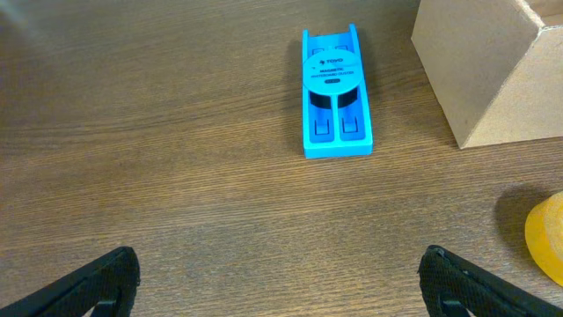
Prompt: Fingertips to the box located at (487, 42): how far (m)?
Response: 0.172

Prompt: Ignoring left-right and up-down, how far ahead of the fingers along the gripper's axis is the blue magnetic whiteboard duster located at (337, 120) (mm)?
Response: 142

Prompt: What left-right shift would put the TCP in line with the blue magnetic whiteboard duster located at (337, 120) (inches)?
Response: 1.7 right

